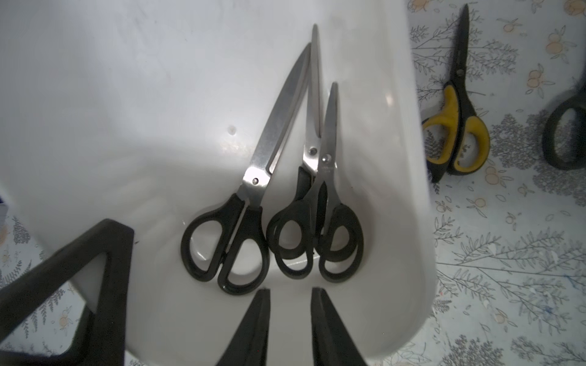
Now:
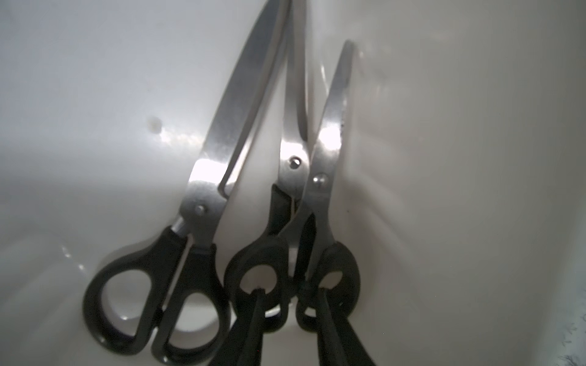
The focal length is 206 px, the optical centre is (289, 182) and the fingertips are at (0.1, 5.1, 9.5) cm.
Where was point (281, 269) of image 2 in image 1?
[305, 226]
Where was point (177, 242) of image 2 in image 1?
[239, 202]
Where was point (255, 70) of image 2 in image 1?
[289, 97]
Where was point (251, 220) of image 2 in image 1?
[285, 191]
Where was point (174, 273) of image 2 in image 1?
[235, 226]
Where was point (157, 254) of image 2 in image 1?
[226, 210]
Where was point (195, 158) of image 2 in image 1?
[253, 149]
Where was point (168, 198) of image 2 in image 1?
[235, 176]
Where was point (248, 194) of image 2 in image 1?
[283, 174]
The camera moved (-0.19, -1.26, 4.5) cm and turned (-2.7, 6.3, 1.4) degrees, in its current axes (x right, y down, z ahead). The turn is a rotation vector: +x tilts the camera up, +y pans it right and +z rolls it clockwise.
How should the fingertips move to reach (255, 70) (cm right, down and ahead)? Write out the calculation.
Same point in image 1: (289, 97)
Lens distortion: small, but non-square pixels can throw off triangulation
Depth: about 8.0 cm
Right of the camera: about -1.3 cm
Down from the camera: about -4.1 cm
Offset = (right, down, depth) - fingertips = (-1.3, -4.1, 8.0) - (0.1, 5.1, 9.5) = (-1.4, -9.2, -1.5) cm
Would the fingertips close on that exact spot? no
